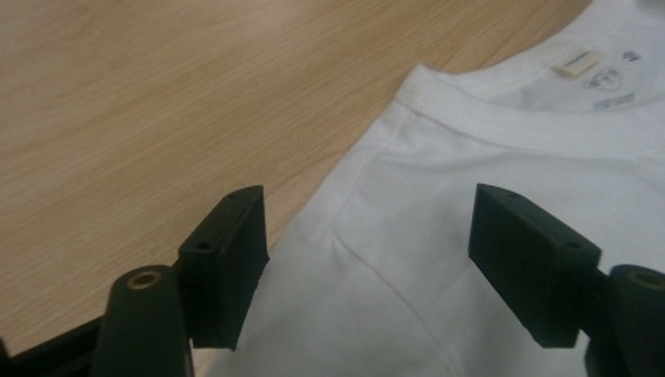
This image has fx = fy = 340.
Question: How far is the spot at <563, 324> from where the picture was taken? Use cm. Tell me briefly.
Answer: Somewhere near 6.9 cm.

Question: The spot at <422, 219>: more than 20 cm from the lens or not?
Answer: No.

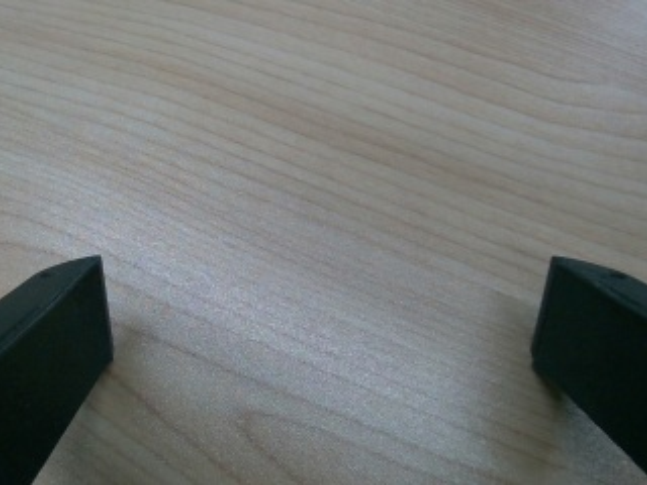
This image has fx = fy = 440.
Question: How far is the spot at <255, 73> from where the picture was taken? Use cm. Tell me briefly.
Answer: Somewhere near 13.3 cm.

Question: The spot at <201, 253>: more than 8 cm from the lens or not?
Answer: Yes.

